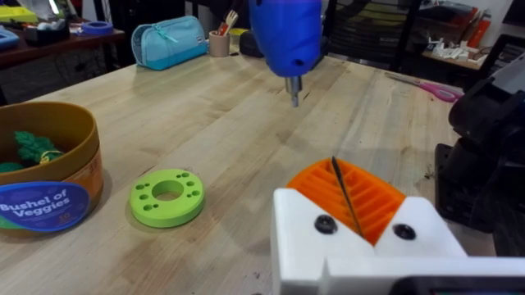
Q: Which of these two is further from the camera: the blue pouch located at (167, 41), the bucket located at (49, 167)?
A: The blue pouch
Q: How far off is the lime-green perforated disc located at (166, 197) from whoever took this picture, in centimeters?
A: 37 cm
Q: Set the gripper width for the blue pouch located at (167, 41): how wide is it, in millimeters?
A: 110 mm
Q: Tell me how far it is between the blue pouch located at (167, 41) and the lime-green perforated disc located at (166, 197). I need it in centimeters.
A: 48 cm
